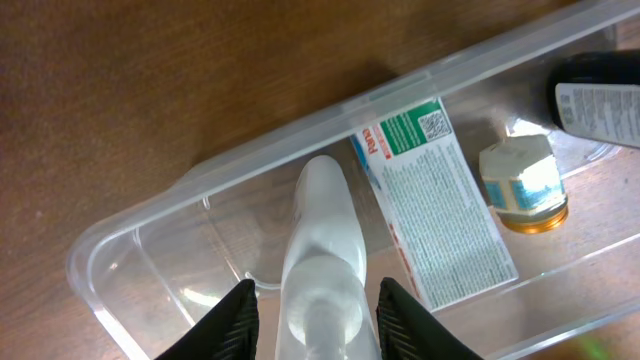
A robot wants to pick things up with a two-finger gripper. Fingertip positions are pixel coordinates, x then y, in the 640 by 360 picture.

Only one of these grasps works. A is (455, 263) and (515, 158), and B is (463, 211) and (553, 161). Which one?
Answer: B

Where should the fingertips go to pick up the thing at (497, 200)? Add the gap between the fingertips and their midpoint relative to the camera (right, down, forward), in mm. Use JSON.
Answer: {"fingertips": [[479, 228], [548, 119]], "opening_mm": 82, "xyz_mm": [127, -3, 213]}

